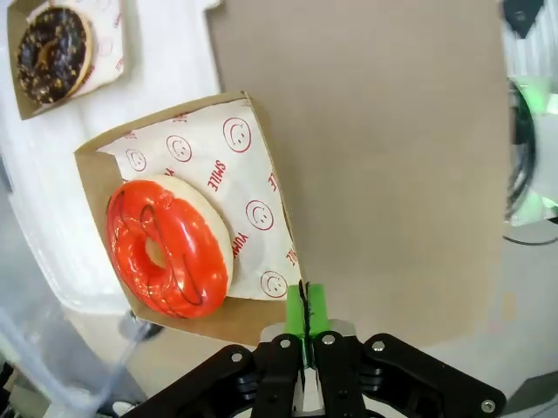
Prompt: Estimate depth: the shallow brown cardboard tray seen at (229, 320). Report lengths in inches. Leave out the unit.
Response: 7.8

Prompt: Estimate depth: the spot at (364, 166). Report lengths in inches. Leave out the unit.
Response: 10.5

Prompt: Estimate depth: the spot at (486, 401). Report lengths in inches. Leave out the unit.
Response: 2.5

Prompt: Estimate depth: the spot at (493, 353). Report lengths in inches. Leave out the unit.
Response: 50.7

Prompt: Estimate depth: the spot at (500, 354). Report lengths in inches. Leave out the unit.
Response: 50.9

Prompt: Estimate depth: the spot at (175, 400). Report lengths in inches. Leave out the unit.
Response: 3.1

